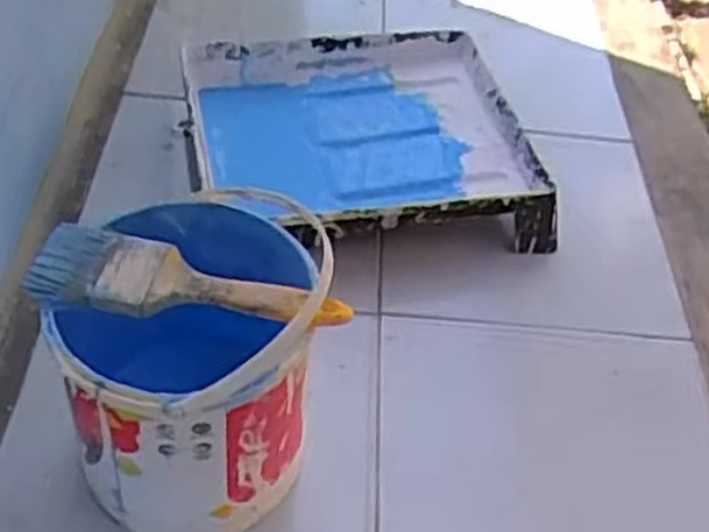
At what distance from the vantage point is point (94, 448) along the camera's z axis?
63.1 cm

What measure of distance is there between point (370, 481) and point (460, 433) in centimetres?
9.1

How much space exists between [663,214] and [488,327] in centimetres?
28.7

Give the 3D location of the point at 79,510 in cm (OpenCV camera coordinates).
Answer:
(-20.6, 18.4, 68.4)

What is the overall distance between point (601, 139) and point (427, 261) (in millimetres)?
306

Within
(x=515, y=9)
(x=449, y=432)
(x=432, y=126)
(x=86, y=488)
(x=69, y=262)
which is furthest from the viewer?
(x=515, y=9)

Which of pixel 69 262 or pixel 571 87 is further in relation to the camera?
pixel 571 87

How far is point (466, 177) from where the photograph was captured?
93.5 cm

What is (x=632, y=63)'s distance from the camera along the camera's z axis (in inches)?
46.87

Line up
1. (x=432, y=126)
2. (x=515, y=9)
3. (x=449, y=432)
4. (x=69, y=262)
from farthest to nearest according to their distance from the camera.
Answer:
1. (x=515, y=9)
2. (x=432, y=126)
3. (x=449, y=432)
4. (x=69, y=262)

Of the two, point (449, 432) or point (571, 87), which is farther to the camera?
point (571, 87)

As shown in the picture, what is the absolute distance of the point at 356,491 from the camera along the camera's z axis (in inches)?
28.55

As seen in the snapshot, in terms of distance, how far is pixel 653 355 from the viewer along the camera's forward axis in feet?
2.769

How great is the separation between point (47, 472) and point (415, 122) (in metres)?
0.532

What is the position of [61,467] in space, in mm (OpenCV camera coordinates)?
(-227, 156, 705)

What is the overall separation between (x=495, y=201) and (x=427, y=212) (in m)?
0.068

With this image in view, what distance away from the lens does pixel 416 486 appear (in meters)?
0.738

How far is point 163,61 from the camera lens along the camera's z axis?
107.3 cm

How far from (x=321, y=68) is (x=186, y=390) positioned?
1.982 ft

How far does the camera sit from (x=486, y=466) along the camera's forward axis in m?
0.759

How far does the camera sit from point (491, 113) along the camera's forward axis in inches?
38.56

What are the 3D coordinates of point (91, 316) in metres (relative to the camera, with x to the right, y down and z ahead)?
(-0.168, 0.032, 0.579)

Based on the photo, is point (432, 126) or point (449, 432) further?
point (432, 126)
